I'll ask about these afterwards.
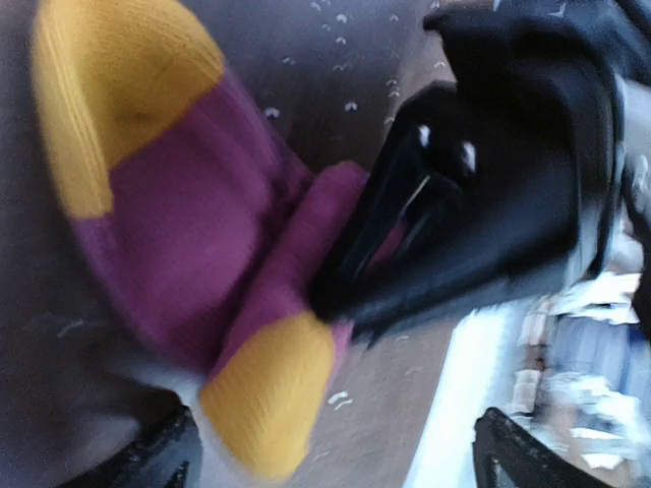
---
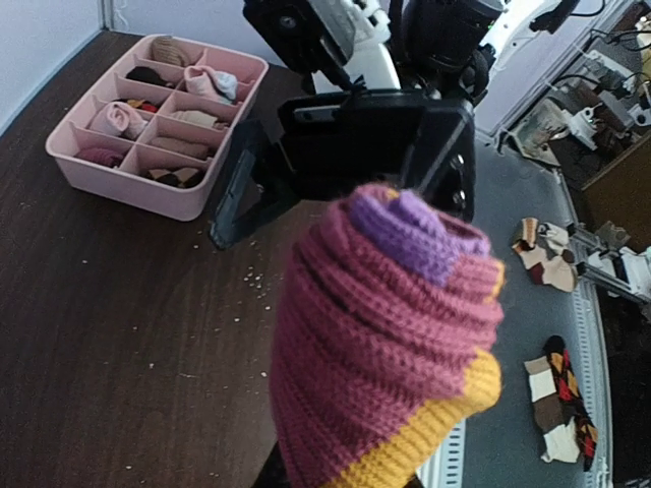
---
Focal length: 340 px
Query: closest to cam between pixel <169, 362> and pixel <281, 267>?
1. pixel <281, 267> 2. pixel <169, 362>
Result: 2. pixel <169, 362>
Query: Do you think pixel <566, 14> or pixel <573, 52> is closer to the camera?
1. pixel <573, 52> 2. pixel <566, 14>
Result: 2. pixel <566, 14>
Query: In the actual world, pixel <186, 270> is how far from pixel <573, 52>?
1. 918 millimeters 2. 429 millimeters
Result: 1. 918 millimeters
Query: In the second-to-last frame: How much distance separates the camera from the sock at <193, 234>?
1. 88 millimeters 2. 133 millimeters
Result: 1. 88 millimeters
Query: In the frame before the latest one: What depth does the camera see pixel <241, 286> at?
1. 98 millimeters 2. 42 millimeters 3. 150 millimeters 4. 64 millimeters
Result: 1. 98 millimeters
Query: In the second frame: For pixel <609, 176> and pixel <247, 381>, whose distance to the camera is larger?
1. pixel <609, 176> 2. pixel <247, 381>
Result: 1. pixel <609, 176>
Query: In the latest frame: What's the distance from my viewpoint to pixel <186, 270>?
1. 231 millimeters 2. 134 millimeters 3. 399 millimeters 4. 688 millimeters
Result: 3. 399 millimeters
